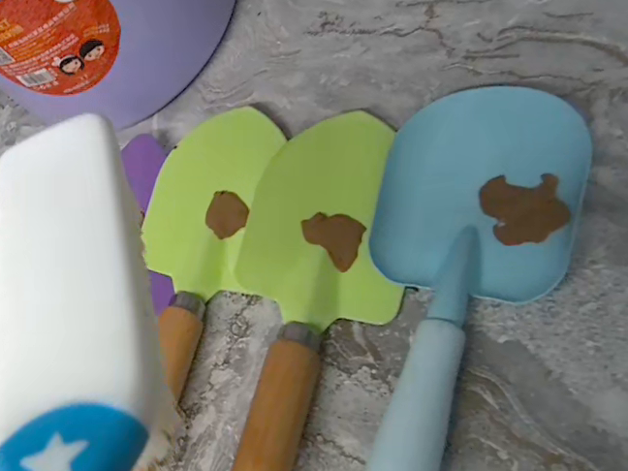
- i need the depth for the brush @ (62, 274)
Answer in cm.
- 12.7 cm.
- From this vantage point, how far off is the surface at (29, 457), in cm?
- The surface at (29, 457) sits about 9.7 cm away.
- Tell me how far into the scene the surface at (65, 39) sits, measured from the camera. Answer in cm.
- I'd say 31.6 cm.
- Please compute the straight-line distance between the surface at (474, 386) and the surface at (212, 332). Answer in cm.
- It comes to 11.4 cm.
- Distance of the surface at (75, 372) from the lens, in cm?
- 11.1 cm or so.
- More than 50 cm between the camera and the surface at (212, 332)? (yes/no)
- no
